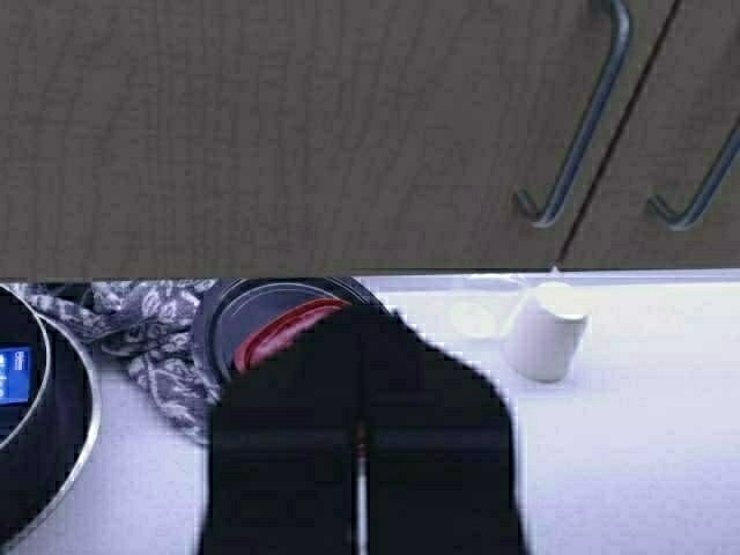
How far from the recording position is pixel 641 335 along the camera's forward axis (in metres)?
0.82

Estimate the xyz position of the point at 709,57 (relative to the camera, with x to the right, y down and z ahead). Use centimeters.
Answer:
(13.2, -9.7, 30.2)

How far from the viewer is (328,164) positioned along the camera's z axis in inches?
11.33

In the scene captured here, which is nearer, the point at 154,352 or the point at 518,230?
the point at 518,230

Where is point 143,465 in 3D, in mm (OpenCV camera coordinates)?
(-176, 126, 599)

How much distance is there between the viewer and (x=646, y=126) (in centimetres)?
31.9

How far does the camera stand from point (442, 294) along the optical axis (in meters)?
0.80

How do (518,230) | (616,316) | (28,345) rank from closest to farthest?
1. (518,230)
2. (28,345)
3. (616,316)

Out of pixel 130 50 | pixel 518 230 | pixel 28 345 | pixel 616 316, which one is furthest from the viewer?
pixel 616 316

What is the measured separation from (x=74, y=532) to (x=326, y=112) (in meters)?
0.41

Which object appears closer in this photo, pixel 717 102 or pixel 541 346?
pixel 717 102

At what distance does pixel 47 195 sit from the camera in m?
0.27

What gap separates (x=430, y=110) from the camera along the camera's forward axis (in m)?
0.28

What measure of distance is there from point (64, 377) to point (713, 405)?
0.60m

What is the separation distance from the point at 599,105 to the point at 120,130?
0.17m

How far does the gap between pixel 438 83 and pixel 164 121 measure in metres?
0.10

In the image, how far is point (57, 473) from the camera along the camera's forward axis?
0.53 metres

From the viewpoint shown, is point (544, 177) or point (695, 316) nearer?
point (544, 177)

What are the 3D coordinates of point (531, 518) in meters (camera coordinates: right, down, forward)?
(0.130, 0.175, 0.628)

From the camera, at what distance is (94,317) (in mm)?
612

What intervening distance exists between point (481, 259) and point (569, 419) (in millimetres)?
414

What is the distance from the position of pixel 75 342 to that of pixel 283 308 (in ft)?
0.59

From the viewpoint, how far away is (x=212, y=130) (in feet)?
0.88
